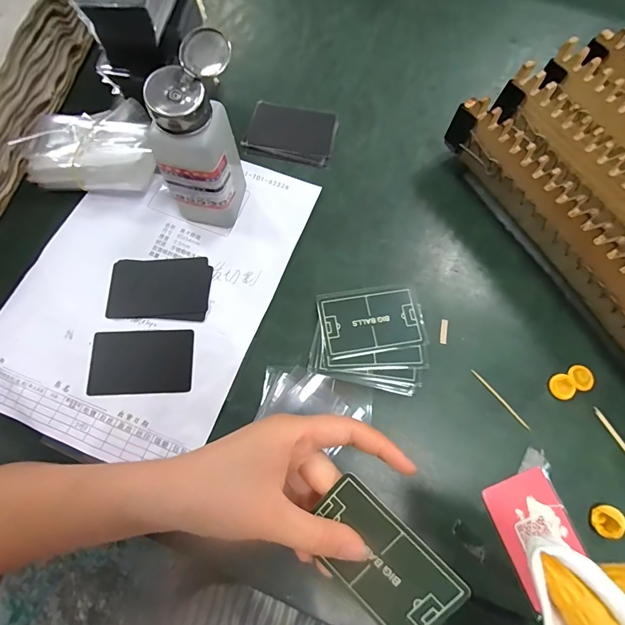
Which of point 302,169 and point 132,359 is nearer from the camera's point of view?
point 132,359

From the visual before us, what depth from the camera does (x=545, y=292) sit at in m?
0.344

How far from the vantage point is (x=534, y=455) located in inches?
11.91

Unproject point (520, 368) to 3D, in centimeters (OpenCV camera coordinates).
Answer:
(18.1, 4.8, 32.4)

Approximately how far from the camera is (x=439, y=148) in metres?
0.385

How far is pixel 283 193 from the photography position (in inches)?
14.51

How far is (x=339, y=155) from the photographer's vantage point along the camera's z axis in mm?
386

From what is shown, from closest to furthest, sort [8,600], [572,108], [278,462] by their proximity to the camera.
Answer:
1. [278,462]
2. [572,108]
3. [8,600]

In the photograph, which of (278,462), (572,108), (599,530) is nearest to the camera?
(278,462)

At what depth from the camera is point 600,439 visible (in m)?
0.306

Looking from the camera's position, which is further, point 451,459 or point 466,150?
point 466,150

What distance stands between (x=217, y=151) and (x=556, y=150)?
11.63 inches

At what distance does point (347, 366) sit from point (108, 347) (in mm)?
204

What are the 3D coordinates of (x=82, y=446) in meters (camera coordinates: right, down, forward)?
(-0.179, 0.105, 0.291)

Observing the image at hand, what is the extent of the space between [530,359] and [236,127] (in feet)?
1.195

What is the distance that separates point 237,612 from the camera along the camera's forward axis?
313 millimetres

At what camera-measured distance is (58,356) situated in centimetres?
31.2

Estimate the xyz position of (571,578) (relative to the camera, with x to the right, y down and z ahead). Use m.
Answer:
(0.114, 0.117, 0.165)

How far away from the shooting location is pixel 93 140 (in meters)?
0.351

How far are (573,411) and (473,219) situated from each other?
0.192 m

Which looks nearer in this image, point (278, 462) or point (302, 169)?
point (278, 462)

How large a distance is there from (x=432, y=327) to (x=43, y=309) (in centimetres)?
34.2

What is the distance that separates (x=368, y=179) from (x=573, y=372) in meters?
0.256
